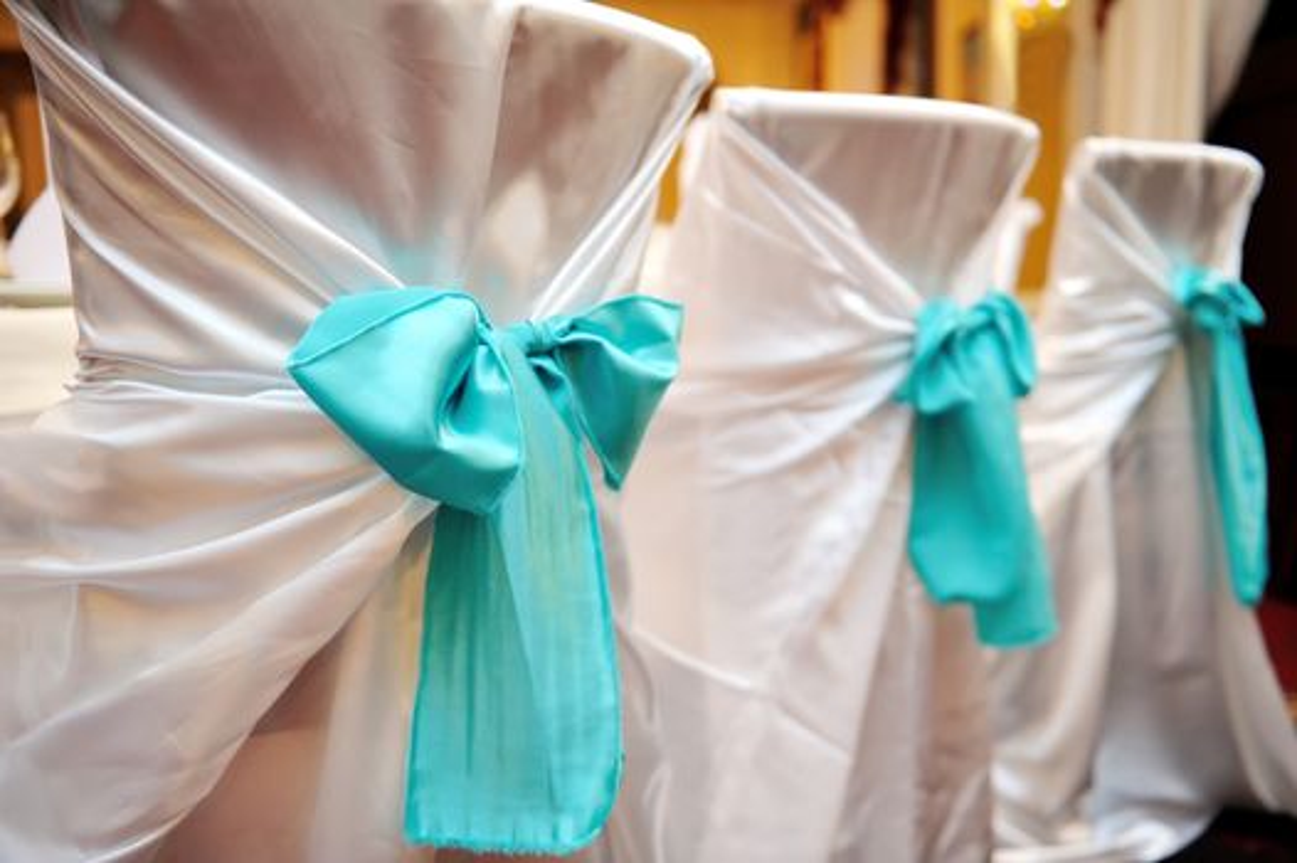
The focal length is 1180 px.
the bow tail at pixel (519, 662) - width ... 4.8 inches.
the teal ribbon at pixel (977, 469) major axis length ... 13.2 inches.
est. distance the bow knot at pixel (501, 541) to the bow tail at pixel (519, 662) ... 3.2 inches.
